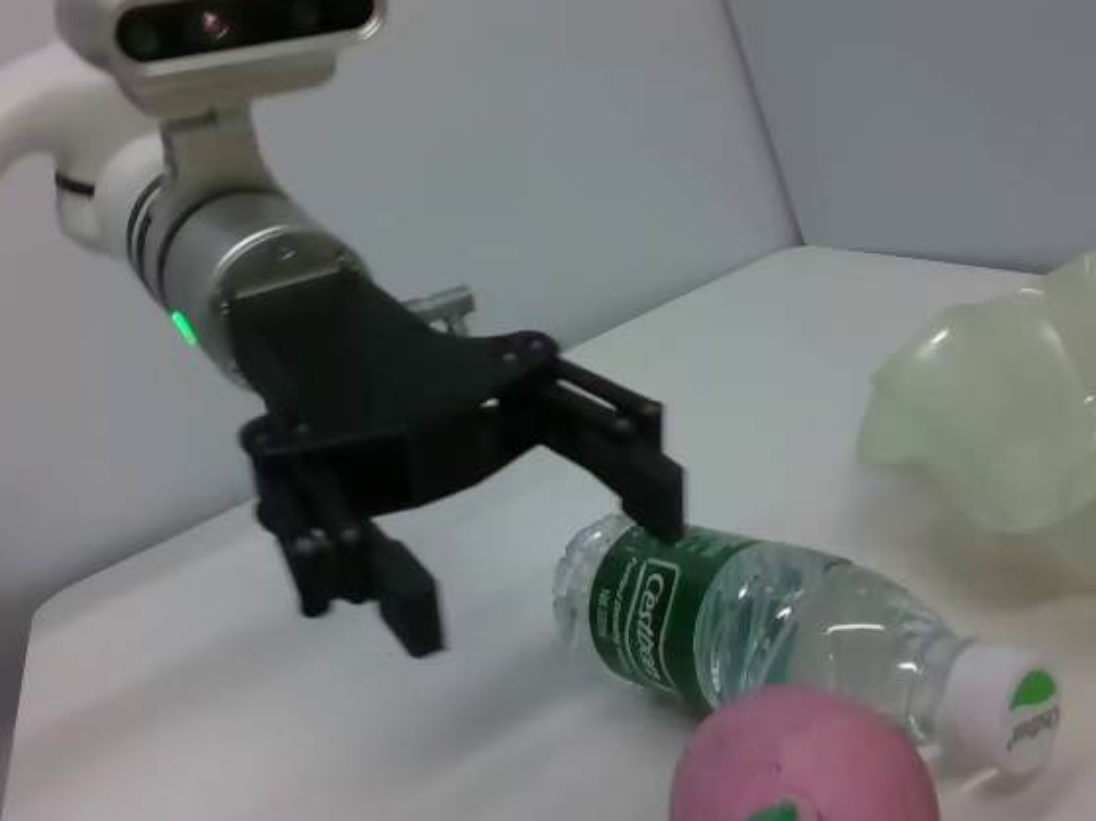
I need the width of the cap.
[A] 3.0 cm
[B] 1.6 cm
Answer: A
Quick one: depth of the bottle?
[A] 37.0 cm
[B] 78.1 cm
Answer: A
